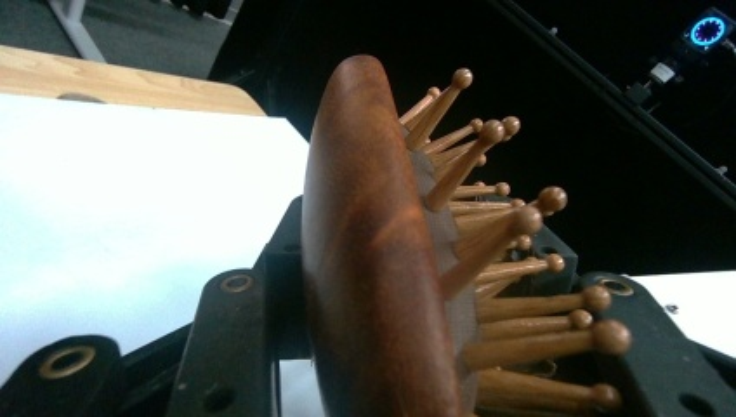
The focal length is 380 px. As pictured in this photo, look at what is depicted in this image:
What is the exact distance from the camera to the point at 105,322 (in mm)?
219

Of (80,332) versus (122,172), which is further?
(122,172)

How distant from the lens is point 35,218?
23.6 centimetres

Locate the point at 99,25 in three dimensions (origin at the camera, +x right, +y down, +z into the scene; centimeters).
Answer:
(-106.0, -72.6, 147.6)

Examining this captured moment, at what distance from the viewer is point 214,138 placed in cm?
40.9

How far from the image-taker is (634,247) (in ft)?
3.045

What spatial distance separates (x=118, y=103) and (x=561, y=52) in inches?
37.74

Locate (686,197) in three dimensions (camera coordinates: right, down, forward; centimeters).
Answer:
(72.6, -2.7, 85.2)

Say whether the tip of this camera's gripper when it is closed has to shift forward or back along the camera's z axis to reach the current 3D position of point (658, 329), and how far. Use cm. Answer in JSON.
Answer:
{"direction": "back", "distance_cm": 5.2}

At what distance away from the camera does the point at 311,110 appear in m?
1.303

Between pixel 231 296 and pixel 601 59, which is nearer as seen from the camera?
pixel 231 296

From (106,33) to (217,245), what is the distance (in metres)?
1.626

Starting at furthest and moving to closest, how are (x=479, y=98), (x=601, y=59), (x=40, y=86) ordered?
(x=479, y=98) > (x=601, y=59) > (x=40, y=86)

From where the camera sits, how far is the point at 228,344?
5.9cm

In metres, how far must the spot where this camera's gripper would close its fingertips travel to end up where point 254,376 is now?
0.068

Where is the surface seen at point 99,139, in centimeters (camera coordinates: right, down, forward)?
(-22.3, -5.7, 31.0)

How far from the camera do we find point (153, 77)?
0.450 meters

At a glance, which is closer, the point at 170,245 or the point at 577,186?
the point at 170,245

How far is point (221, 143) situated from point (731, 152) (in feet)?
3.397

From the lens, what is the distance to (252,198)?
0.378 m

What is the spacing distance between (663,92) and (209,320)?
110.2 centimetres

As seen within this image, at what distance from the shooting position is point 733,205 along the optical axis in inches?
31.99

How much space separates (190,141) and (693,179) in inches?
40.12

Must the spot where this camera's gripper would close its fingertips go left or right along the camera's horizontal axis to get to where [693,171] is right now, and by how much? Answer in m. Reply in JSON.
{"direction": "right", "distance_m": 0.713}

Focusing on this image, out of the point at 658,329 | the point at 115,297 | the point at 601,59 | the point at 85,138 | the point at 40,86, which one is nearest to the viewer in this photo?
the point at 658,329

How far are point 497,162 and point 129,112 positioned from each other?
90.6 centimetres

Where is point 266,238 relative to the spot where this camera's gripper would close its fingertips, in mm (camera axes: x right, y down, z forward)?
(-104, 20, 238)
